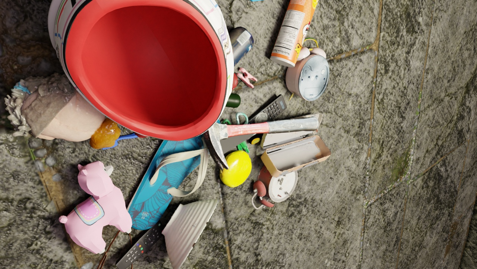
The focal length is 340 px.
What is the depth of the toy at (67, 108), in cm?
55.2
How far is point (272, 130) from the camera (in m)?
0.882
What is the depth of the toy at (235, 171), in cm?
83.8
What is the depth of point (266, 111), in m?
0.849
